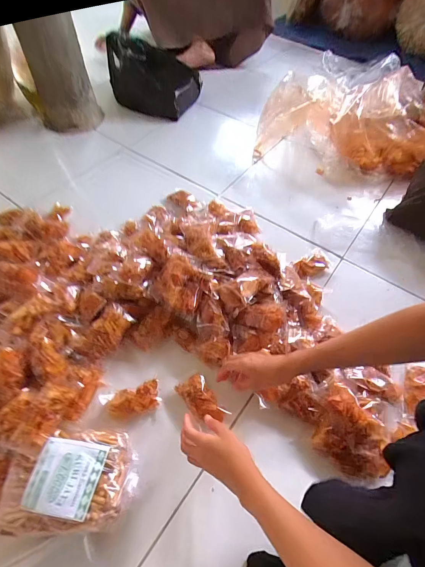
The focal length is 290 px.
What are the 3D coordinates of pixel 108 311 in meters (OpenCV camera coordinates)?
(-0.199, 0.055, 0.564)

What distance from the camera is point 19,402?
48.6 centimetres

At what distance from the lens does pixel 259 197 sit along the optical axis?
876 mm

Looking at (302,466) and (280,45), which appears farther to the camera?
(280,45)

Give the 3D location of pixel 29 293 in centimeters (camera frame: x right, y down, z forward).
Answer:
(-37.9, 2.2, 61.0)

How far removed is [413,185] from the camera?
29.97 inches

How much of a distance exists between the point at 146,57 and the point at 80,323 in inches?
40.84

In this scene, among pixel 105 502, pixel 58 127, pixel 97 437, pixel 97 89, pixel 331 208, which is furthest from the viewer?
pixel 97 89

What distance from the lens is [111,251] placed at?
0.680m

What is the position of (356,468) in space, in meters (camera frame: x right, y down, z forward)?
(0.240, 0.309, 0.481)

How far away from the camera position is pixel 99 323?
0.553 meters

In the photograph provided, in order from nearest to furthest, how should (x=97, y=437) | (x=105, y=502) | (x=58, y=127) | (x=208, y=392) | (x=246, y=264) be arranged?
1. (x=105, y=502)
2. (x=97, y=437)
3. (x=208, y=392)
4. (x=246, y=264)
5. (x=58, y=127)

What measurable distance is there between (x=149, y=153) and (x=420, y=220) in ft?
3.527

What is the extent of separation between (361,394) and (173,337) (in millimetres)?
373

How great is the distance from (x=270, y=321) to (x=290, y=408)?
0.525 feet

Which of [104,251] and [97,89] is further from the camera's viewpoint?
[97,89]

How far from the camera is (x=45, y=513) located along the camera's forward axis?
39.8 cm

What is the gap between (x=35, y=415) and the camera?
1.543ft

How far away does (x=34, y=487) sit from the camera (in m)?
0.417

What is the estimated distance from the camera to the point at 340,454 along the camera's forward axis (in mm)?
488

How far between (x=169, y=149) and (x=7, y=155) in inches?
26.66

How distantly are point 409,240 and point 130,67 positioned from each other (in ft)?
3.688
